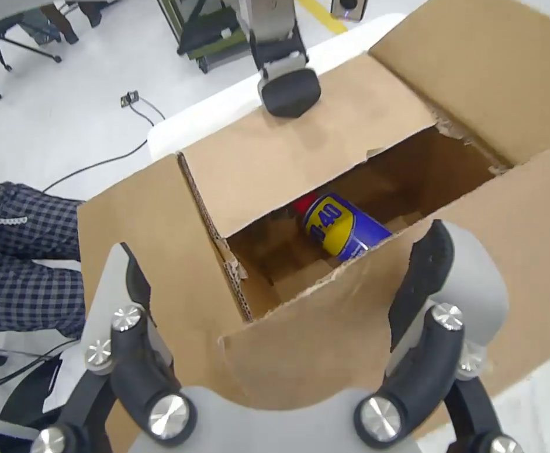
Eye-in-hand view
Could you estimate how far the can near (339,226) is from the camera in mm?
Roughly 308 millimetres
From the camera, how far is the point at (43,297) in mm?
Roughly 612 millimetres
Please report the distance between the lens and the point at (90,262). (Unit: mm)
Roughly 263 millimetres
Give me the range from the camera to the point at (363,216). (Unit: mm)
Roughly 310 millimetres
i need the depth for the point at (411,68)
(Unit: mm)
Roughly 259 millimetres
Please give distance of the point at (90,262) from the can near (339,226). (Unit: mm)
Roughly 250 millimetres
